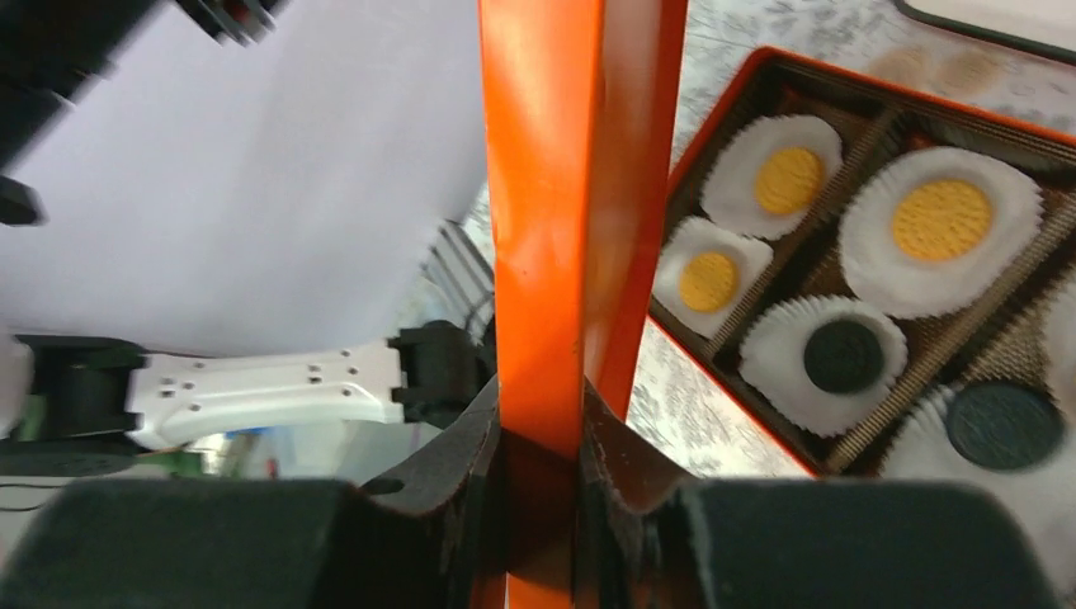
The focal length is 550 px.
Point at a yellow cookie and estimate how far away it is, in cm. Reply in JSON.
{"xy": [943, 216], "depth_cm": 31.4}
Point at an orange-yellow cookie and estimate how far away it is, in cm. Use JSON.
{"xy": [707, 278], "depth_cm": 42.2}
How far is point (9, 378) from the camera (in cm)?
33.7
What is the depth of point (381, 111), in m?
0.635
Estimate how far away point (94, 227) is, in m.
0.573
